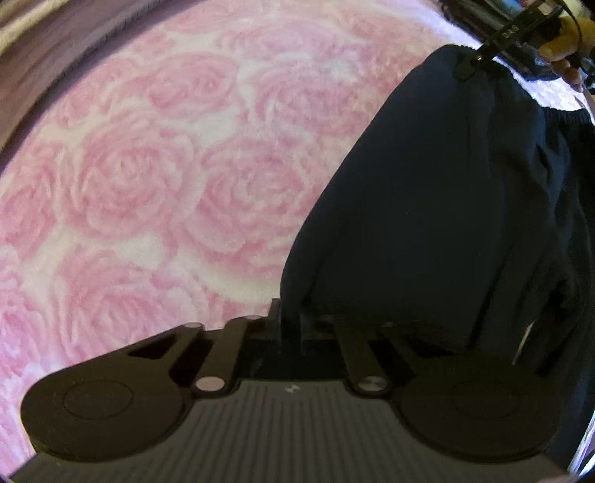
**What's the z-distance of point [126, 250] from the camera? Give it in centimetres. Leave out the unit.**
17.1

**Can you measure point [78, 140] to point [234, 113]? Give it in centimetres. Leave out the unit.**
16.5

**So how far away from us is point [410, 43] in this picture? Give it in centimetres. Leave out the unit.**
29.0

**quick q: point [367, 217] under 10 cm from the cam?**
No.

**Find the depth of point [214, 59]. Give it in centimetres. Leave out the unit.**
24.2

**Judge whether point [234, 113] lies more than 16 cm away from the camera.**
Yes.

